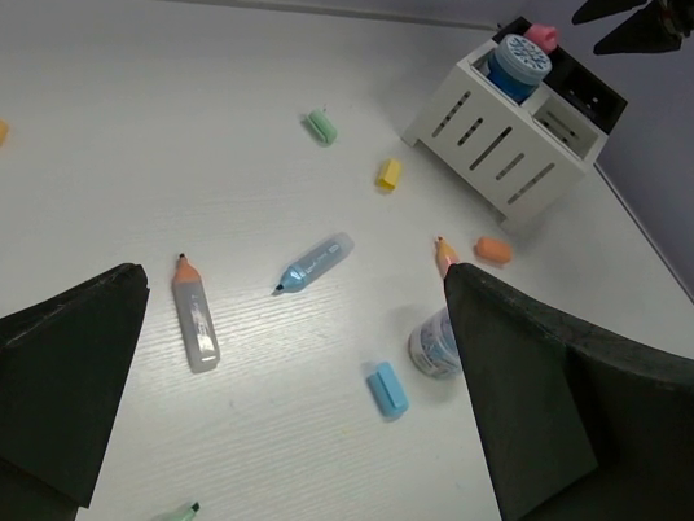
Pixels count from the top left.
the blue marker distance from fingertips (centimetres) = 36
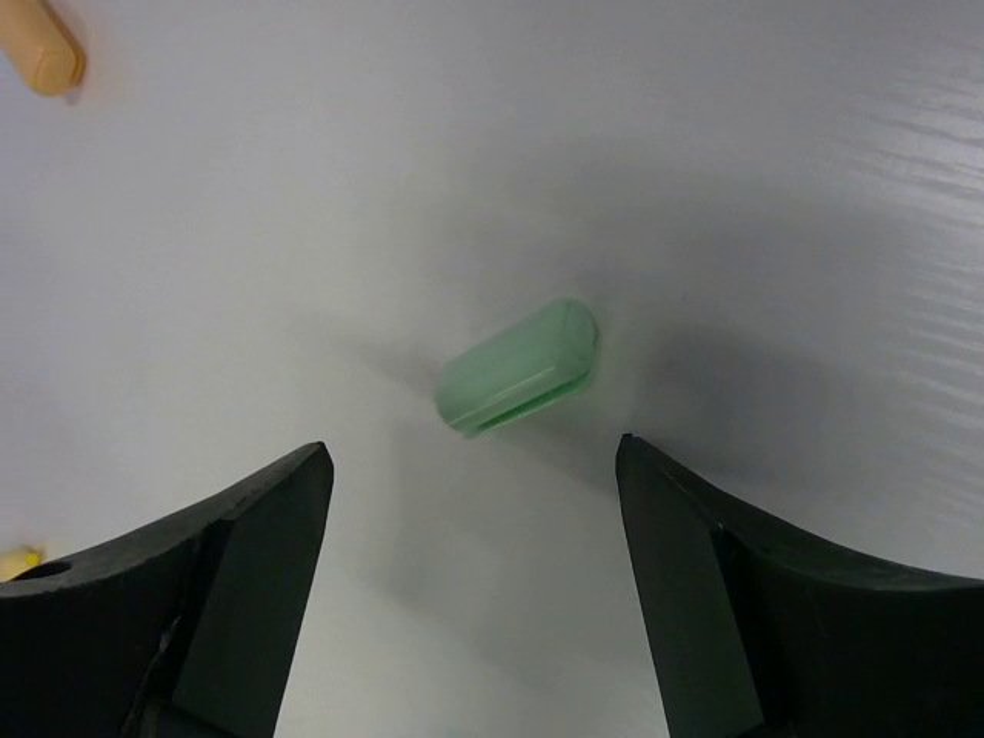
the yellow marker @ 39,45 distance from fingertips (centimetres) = 22
